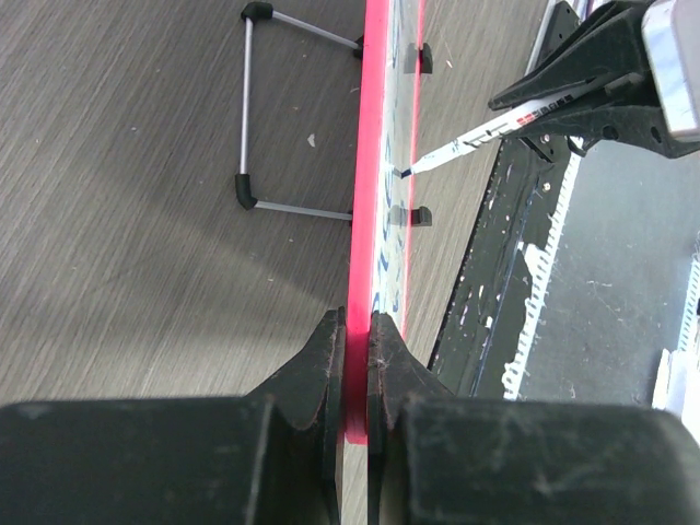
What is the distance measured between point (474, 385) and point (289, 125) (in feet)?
0.991

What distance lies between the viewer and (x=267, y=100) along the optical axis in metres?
0.359

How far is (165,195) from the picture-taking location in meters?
0.317

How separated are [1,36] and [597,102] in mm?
324

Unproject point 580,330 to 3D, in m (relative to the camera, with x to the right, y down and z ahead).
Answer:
(0.281, 0.083, 0.567)

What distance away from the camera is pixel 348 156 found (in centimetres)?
39.7

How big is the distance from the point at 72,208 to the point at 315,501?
286mm

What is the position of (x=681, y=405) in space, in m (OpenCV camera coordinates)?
(0.458, 0.197, 0.635)

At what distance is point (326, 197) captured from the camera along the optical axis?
1.259 feet

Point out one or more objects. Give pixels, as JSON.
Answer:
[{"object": "wire stand", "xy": [246, 109]}]

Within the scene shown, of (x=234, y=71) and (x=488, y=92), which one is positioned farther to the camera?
(x=488, y=92)

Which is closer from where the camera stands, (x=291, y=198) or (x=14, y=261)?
(x=14, y=261)

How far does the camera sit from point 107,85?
11.83 inches

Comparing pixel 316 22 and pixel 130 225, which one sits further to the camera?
pixel 316 22

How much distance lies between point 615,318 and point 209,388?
530 mm

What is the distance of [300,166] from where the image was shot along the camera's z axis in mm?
373

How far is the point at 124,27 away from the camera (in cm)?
30.7

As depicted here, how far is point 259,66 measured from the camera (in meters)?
0.357
